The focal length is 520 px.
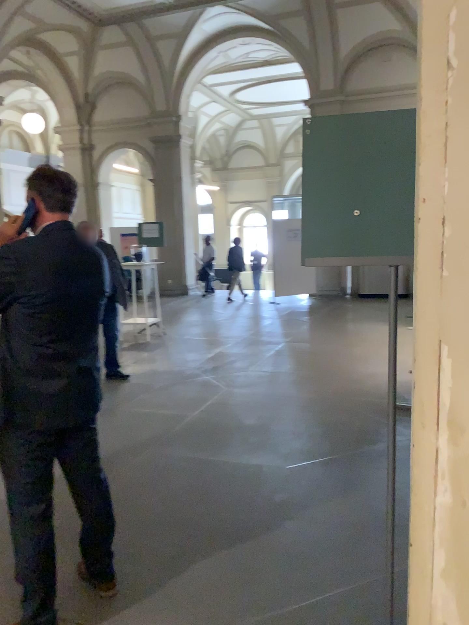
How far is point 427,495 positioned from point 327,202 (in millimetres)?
889

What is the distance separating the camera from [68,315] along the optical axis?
1881mm

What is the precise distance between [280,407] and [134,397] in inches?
54.9

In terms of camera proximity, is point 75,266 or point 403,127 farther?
point 75,266

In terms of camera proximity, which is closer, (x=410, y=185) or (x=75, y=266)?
(x=410, y=185)

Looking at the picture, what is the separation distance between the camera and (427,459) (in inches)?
27.6

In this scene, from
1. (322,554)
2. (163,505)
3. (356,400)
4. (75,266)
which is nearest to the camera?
(75,266)

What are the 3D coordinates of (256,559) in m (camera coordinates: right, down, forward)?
(0.10, 1.16, 2.44)

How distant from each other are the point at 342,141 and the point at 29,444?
1.47 meters

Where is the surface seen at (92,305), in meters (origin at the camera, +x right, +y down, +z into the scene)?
(-0.53, -0.02, 1.94)

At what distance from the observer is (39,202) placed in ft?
6.27

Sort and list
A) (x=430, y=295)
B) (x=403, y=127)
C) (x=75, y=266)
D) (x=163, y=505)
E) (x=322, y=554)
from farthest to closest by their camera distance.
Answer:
(x=163, y=505) > (x=322, y=554) > (x=75, y=266) > (x=403, y=127) > (x=430, y=295)

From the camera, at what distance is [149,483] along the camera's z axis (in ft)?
10.5

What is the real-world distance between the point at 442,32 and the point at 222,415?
4.02 m

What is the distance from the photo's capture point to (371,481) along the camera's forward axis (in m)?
3.17

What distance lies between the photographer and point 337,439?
3.81 meters

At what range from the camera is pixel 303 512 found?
284 cm

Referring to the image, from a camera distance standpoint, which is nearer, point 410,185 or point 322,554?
point 410,185

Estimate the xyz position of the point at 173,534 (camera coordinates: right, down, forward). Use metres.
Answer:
(-0.32, 1.14, 2.65)

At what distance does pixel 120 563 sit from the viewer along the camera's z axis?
2432 millimetres

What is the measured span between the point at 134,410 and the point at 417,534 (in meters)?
4.06

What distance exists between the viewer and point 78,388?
1.95 metres

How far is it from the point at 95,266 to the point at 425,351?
149 cm
